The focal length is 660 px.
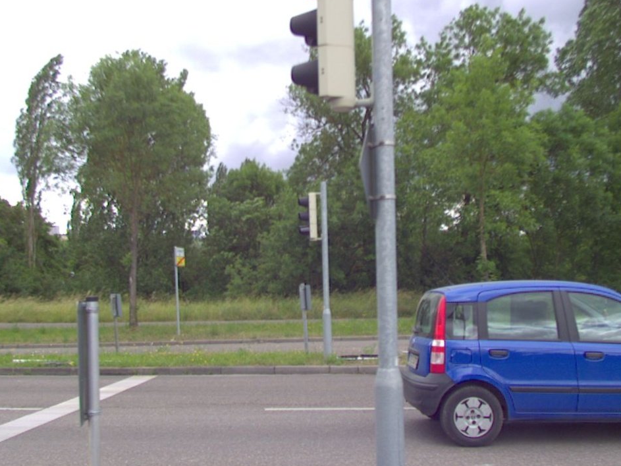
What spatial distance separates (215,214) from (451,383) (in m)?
40.8

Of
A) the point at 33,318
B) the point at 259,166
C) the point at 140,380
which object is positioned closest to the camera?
the point at 140,380

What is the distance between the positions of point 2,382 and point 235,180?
125 feet

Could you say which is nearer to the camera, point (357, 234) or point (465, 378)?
point (465, 378)

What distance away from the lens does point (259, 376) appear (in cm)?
1176

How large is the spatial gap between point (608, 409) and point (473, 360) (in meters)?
1.28

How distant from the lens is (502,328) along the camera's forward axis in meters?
7.00

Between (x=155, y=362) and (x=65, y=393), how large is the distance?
279 centimetres

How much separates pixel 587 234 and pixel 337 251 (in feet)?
39.0

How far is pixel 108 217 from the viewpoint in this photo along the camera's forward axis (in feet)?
167

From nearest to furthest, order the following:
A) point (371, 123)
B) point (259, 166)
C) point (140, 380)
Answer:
point (371, 123)
point (140, 380)
point (259, 166)

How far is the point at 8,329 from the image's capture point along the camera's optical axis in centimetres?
2472

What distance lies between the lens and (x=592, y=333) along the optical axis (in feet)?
21.7

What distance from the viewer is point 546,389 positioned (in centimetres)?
598

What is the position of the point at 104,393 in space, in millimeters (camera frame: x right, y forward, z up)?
(-3253, 10034, -2456)

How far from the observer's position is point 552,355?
6.04 metres

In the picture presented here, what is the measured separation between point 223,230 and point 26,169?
14499mm

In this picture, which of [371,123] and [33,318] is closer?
[371,123]

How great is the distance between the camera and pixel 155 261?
49.6 meters

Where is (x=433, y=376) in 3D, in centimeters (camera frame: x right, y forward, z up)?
(112, 601, -128)

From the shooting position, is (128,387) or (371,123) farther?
(128,387)

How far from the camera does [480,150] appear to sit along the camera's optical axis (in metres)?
22.5

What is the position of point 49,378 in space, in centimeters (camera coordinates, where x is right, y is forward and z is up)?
(-500, 1213, -270)
